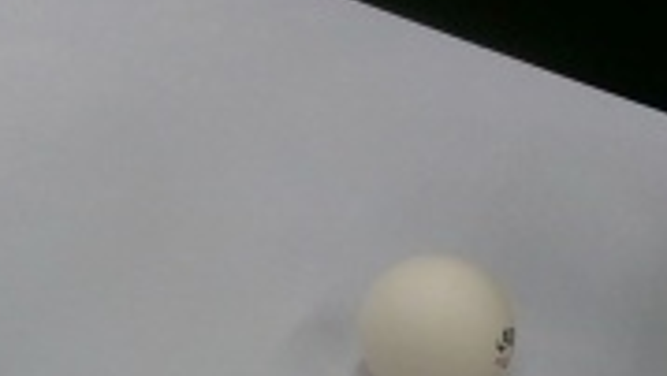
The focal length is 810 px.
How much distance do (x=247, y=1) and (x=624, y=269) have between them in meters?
0.237

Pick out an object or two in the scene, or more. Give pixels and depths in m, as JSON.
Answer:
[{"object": "ball", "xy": [434, 333], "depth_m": 0.202}]

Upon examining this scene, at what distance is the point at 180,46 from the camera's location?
37.7 centimetres

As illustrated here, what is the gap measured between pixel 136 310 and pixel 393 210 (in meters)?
0.111

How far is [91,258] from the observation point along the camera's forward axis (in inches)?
9.57

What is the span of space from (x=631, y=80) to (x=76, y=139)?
0.636 metres

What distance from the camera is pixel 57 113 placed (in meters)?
0.306

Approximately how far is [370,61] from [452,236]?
137mm

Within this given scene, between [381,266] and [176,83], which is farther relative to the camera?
[176,83]

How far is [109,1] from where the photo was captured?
402 millimetres

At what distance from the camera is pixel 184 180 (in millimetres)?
290

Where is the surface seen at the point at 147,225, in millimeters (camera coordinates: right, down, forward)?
(-62, 12, 263)

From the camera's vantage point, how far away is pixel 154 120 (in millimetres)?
318

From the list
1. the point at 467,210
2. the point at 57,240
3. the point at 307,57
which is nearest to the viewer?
the point at 57,240

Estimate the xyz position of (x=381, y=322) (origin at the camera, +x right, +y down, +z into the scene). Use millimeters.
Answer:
(12, 34, 208)

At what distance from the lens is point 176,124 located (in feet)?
1.046

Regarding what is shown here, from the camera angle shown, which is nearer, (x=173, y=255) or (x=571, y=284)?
(x=173, y=255)

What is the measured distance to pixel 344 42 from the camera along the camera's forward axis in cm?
41.8
